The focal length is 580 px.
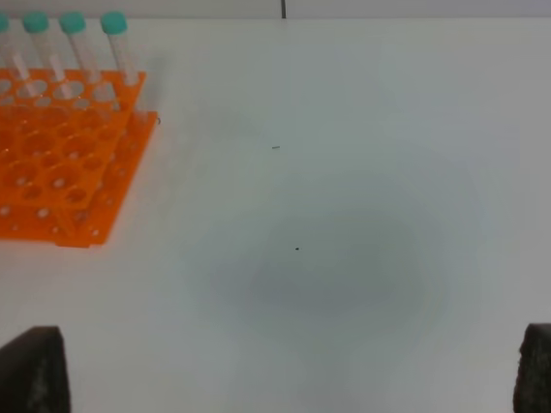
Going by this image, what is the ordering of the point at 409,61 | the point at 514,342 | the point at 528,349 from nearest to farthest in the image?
the point at 528,349 → the point at 514,342 → the point at 409,61

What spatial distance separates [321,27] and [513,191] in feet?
0.989

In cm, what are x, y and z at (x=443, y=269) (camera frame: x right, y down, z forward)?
(12.9, 4.8, 44.8)

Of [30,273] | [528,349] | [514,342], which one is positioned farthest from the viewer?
[30,273]

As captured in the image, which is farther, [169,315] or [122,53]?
[122,53]

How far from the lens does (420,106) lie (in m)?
0.573

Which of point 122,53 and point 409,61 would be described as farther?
point 409,61

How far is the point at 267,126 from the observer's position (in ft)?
1.867

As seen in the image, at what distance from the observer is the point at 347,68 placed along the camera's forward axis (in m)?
0.622

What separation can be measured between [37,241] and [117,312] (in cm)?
10.8

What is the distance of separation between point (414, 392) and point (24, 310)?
0.293m

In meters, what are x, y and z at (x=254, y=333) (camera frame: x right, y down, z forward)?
(-0.015, 0.092, 0.422)

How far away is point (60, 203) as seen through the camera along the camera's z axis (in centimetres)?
44.3

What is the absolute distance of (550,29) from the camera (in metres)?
0.644

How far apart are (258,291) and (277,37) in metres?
0.341

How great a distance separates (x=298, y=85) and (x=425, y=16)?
0.595ft

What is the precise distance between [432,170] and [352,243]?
0.108 metres

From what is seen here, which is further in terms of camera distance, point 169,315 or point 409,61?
point 409,61

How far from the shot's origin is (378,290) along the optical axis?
17.29 inches

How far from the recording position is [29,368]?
99 mm

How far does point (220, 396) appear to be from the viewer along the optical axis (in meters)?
0.392

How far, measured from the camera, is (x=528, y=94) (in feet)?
1.888

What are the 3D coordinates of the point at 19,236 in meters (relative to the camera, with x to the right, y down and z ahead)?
(-0.214, 0.025, 0.490)
